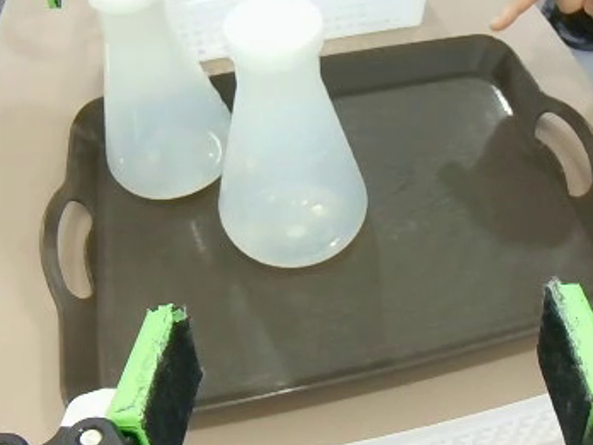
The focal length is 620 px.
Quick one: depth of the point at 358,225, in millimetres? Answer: It's about 433 millimetres away.
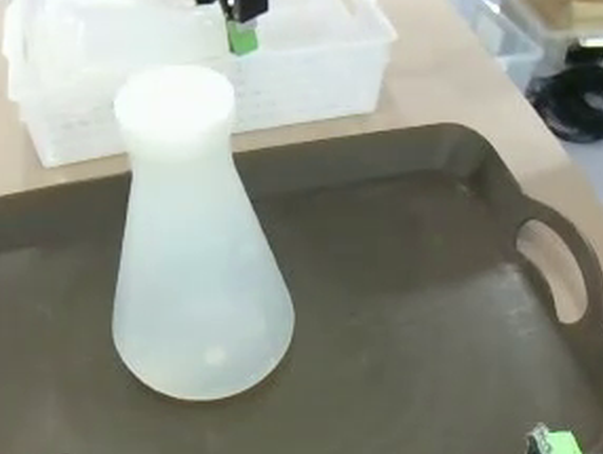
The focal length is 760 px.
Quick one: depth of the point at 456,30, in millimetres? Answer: It's about 707 millimetres away.
